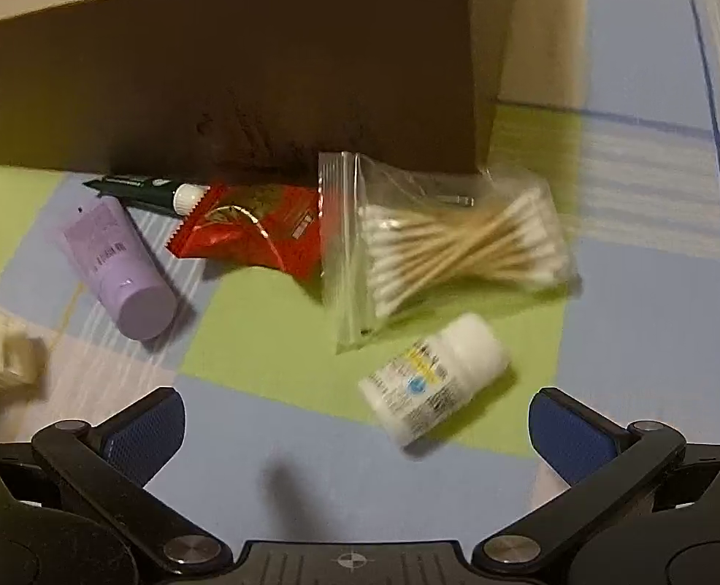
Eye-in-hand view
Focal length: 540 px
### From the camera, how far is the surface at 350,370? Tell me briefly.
Somewhere near 20.7 centimeters.

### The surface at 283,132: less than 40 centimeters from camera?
Yep

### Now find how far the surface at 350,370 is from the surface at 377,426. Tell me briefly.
roughly 2.5 centimeters

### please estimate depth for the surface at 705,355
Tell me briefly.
Close to 18.1 centimeters.

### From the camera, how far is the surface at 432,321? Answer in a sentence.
Its depth is about 21.0 centimeters.

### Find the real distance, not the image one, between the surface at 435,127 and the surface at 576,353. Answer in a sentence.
I get 9.9 centimeters.

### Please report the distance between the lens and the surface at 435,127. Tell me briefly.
18.8 centimeters.

